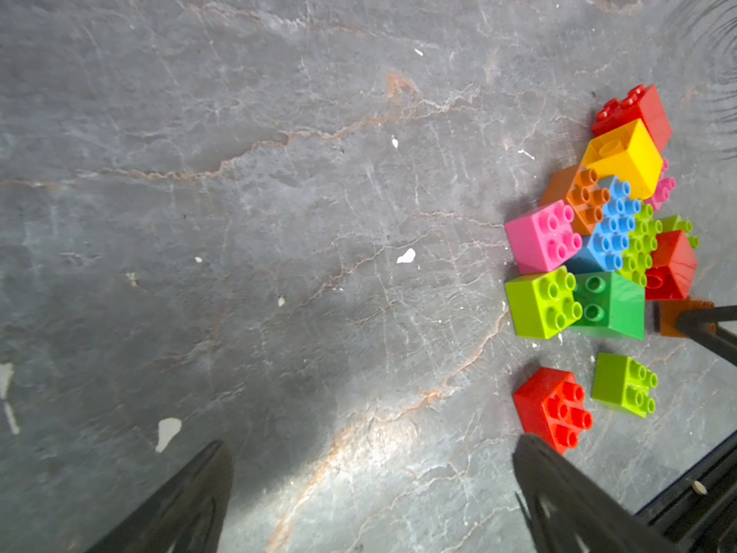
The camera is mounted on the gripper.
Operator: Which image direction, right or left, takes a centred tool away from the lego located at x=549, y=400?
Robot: Left.
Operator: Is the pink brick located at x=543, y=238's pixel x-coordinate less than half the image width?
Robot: No.
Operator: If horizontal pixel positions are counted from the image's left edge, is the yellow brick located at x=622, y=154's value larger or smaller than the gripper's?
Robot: Larger.
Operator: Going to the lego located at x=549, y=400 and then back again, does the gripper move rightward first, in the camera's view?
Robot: Yes.
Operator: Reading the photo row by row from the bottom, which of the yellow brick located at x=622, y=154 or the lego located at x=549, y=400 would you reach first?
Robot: The lego.
